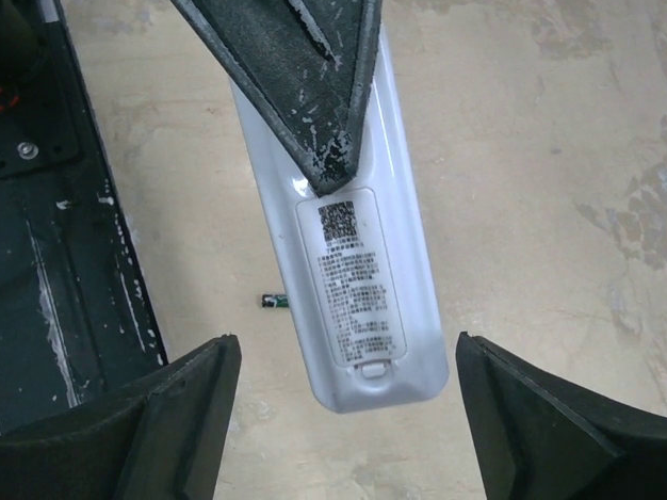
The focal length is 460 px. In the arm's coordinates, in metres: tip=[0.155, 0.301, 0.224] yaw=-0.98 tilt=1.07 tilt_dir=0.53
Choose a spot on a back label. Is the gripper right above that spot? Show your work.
Back label: pixel (355, 281)
Going straight down, the gripper lands at: (348, 332)
Gap right in the picture ≈ 0.001 m
Gap up in the picture ≈ 0.015 m
Picture right, in the arm's axes = (cos(yaw), sin(yaw)) = (cos(-0.98), sin(-0.98)) = (0.557, -0.830)
Picture up, in the arm's axes = (-sin(yaw), cos(yaw)) = (0.830, 0.557)
Move = gap right × picture right + gap up × picture up = 0.001 × (0.557, -0.830) + 0.015 × (0.830, 0.557) = (0.013, 0.008) m
New position = tip + move = (0.155, 0.301) + (0.013, 0.008) = (0.168, 0.309) m
Length of the move = √(0.013² + 0.008²) = 0.015 m
Lined up (within 0.02 m)? 0.015 < 0.02, so yes
